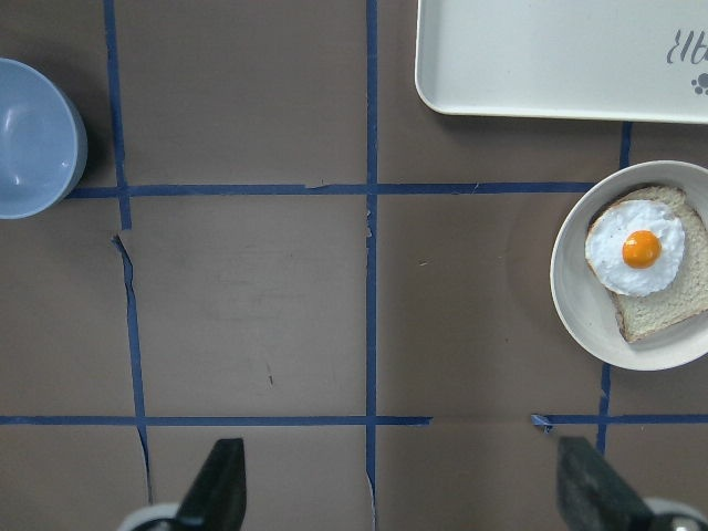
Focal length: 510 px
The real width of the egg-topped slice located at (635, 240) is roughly 3.6 inches.
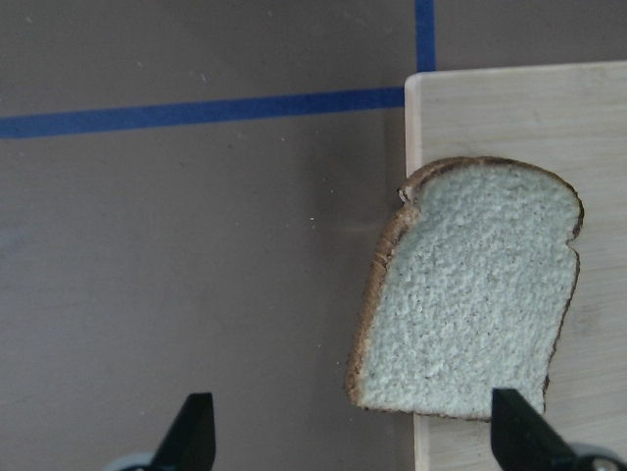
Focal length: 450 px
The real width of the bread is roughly 4.2 inches.
